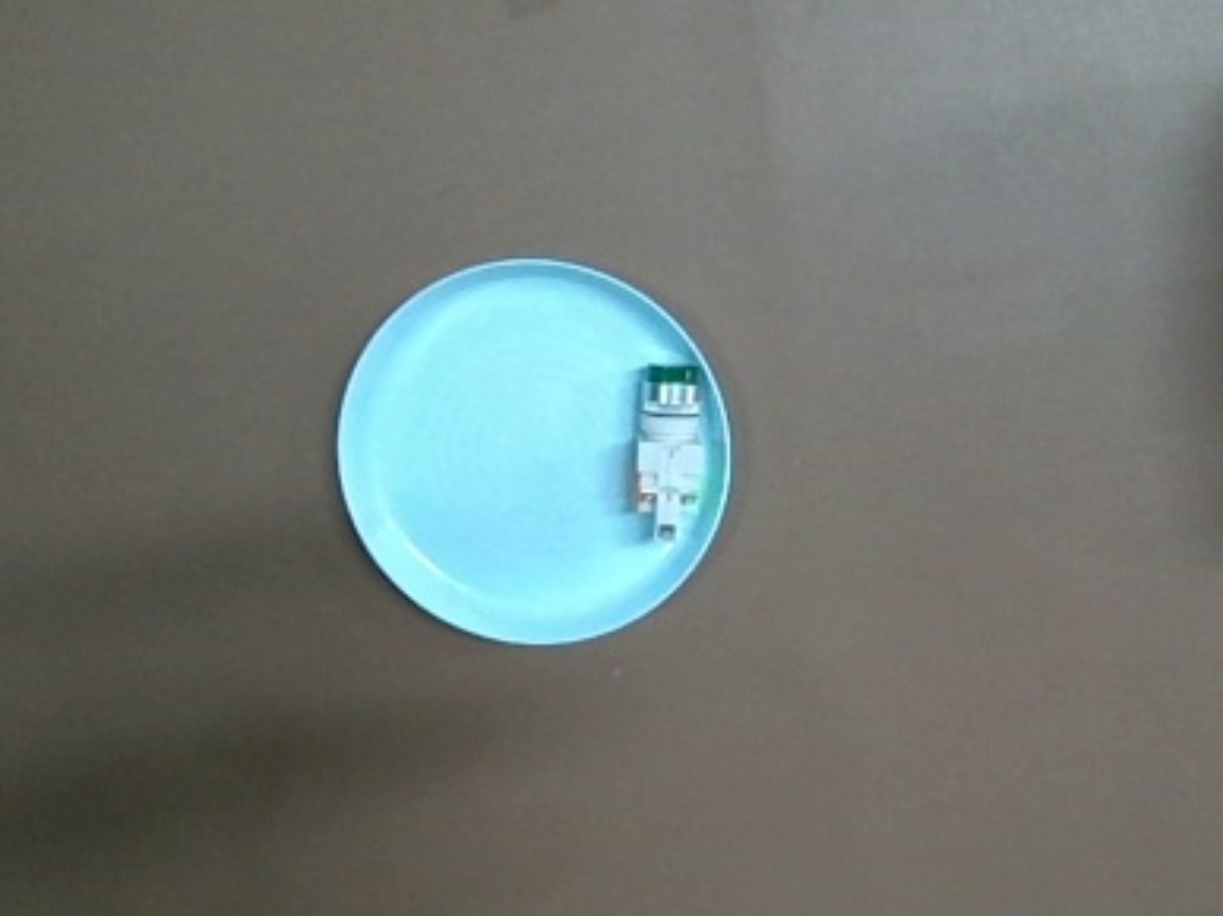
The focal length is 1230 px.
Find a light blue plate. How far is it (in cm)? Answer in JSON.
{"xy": [488, 421], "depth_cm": 58.5}
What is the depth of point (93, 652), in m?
0.609
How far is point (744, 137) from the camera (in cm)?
56.1
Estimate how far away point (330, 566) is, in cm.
60.3
